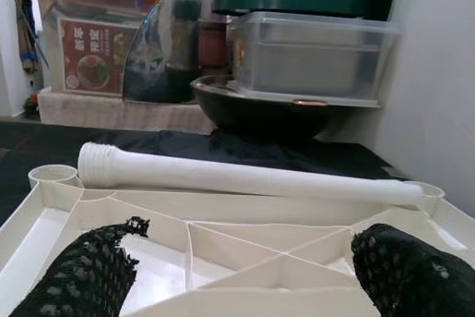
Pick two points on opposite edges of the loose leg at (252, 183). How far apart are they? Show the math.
Physical span ≈ 41.3 cm
Endpoints: (77, 163), (421, 204)
Apparent span = √((421 - 77)² + (204 - 163)²) = 346 px
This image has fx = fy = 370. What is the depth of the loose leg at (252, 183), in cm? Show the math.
Distance = focal length · physical span / apparent span = 370 · 41.3 / 346 = 44.2 cm
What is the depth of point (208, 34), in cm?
107.6
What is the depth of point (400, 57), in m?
0.690
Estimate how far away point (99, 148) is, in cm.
41.7
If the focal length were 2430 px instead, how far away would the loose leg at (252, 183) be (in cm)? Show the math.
Distance = focal length · physical span / apparent span = 2430 · 41.3 / 346 = 290.1 cm
